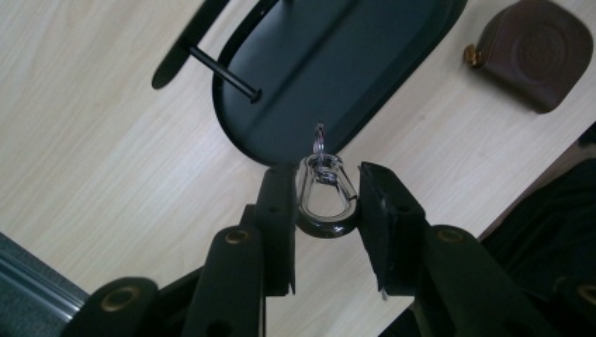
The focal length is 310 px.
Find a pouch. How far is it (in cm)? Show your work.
Pixel: (533, 52)
Edge pixels: (492, 20), (577, 79)
Size in pixels = √((577 − 492)² + (79 − 20)²) = 103 px
Actual size ≈ 10.6 cm
Distance = focal length × actual size ÷ size in pixels = 310 × 10.6 ÷ 103 = 31.9 cm
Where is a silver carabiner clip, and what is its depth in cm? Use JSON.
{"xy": [328, 225], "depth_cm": 9.6}
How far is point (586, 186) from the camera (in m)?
0.390
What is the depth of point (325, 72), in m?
0.318
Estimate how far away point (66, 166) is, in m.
0.326
